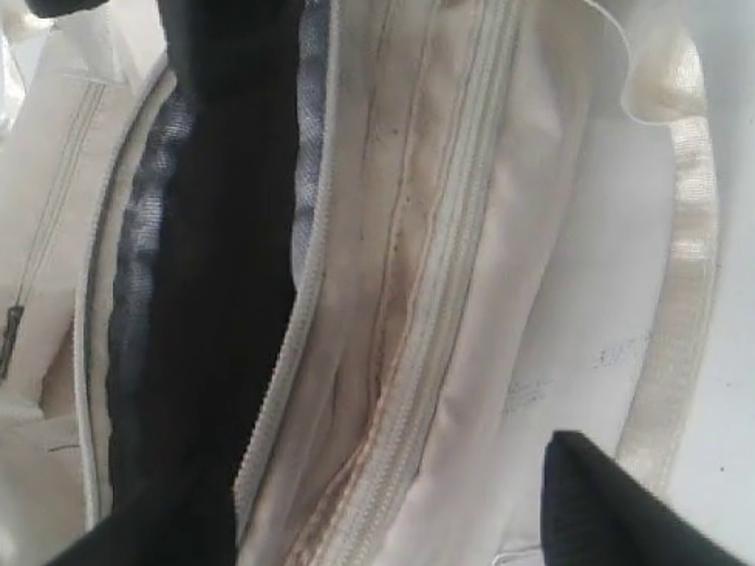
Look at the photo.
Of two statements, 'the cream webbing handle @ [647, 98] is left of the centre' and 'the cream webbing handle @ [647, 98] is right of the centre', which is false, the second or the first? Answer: the first
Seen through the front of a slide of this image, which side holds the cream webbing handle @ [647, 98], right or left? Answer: right
